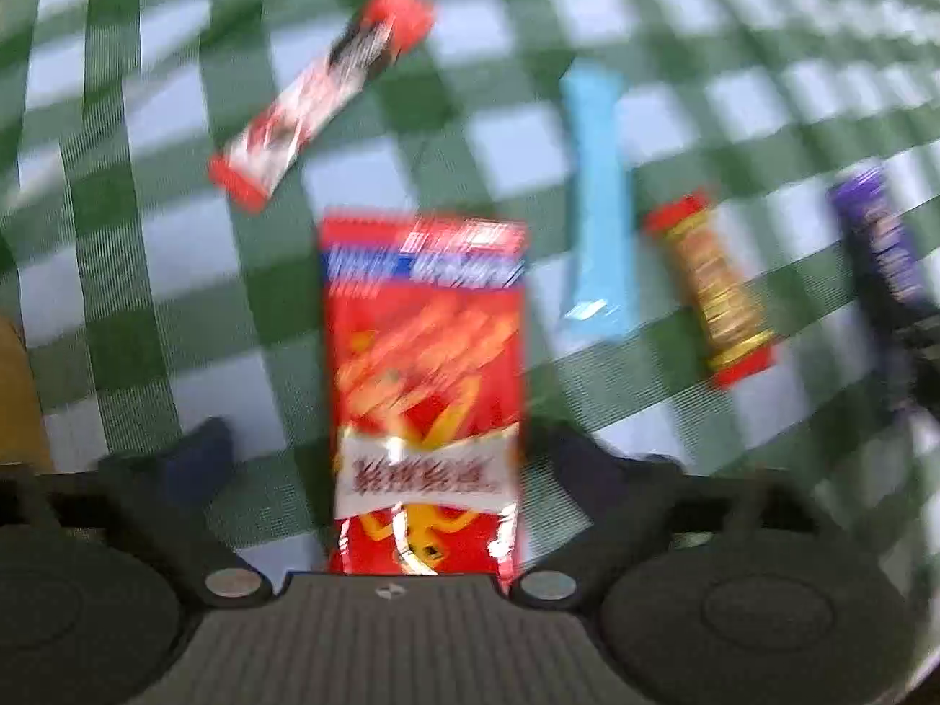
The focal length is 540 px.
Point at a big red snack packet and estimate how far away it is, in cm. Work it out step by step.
Position in the image: (423, 298)
Edges: (331, 399), (522, 401)
Size in pixels = √((522 - 331)² + (401 - 399)²) = 191 px
Actual size ≈ 5.6 cm
Depth = focal length × actual size / size in pixels = 540 × 5.6 / 191 = 15.8 cm
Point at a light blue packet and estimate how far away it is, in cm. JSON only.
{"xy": [603, 311], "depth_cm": 16.5}
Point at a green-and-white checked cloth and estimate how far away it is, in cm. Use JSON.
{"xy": [67, 5], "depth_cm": 19.2}
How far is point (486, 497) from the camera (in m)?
0.147
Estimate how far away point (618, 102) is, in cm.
18.6
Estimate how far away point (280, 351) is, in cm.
16.1
